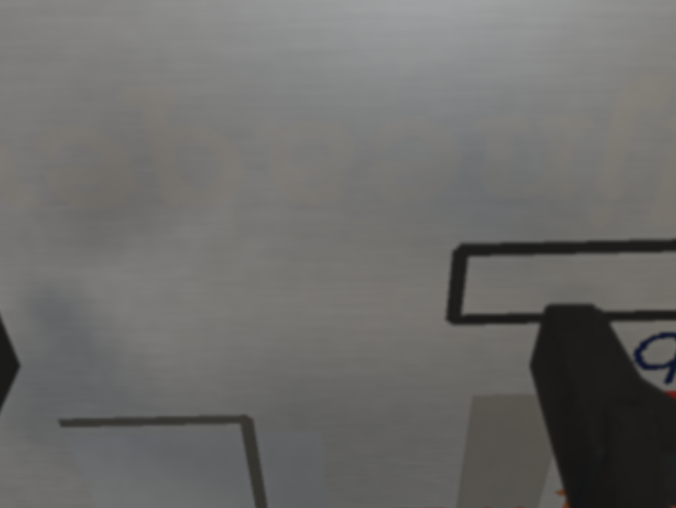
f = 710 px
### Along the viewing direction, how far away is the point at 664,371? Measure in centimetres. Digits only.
16

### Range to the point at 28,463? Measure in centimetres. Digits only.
18

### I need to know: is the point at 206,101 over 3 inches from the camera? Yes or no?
yes

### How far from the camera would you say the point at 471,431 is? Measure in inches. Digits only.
7

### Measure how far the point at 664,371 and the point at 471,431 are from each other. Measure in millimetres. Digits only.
46

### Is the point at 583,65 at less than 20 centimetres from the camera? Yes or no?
yes

